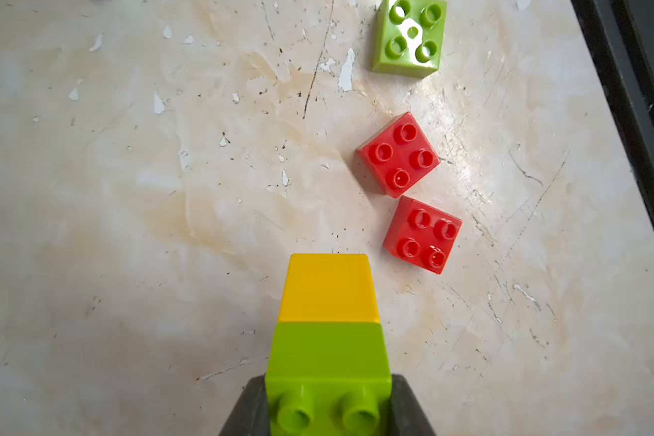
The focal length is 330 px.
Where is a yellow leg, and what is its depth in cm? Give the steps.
Location: (329, 287)
Opposite edges: (284, 289), (374, 288)
Span in pixels = √((374 - 284)² + (289 - 288)²) = 90 px
Real span ≈ 3.1 cm
Depth = focal length × real span / span in pixels = 330 × 3.1 / 90 = 11.4 cm
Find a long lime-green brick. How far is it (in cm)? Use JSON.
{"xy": [329, 351], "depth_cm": 8.8}
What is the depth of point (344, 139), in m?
0.192
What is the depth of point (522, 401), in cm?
22.6
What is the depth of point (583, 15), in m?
0.196
